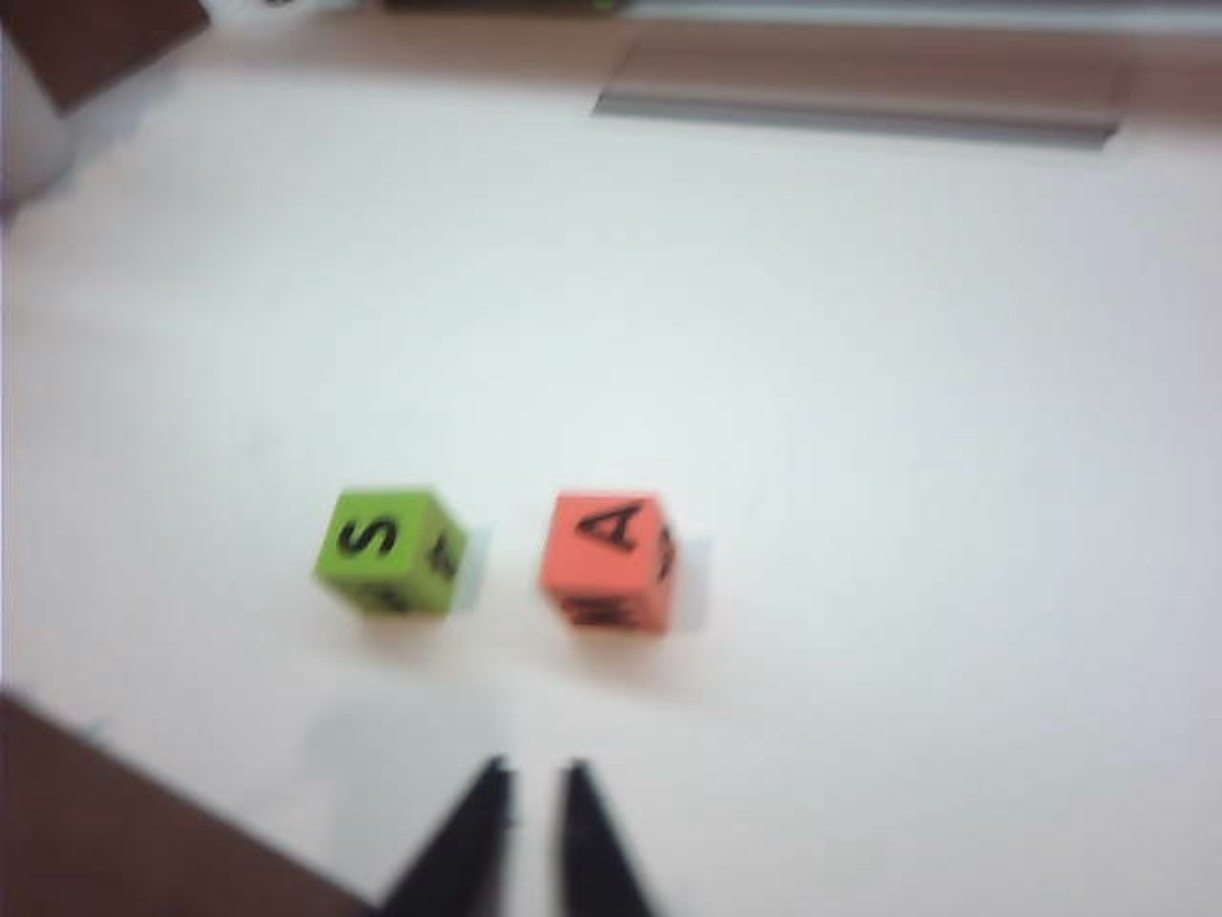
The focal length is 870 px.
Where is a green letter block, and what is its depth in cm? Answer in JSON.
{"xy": [392, 549], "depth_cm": 41.3}
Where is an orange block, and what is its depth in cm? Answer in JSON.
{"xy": [608, 558], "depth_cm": 38.4}
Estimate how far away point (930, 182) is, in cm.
54.7
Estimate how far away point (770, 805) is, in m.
0.36
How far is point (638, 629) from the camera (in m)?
0.42
